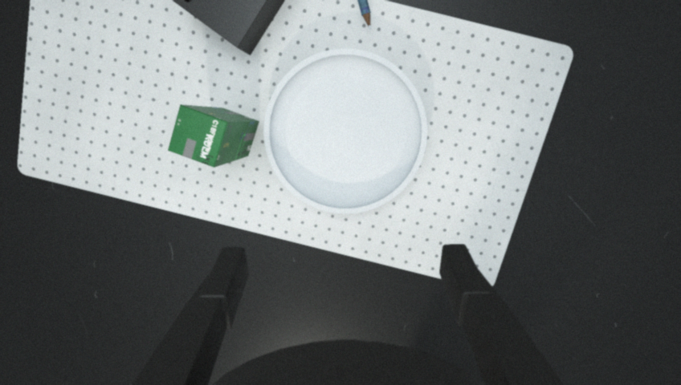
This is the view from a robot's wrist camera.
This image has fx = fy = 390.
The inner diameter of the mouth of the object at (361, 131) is 138 mm.
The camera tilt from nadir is 11°.
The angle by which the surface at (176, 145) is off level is 0°.
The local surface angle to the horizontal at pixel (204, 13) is 0°.
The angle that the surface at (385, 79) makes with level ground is 34°.
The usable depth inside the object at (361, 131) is 14 mm.
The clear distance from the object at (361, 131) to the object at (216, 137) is 9 mm.
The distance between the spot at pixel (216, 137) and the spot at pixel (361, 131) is 138 mm.
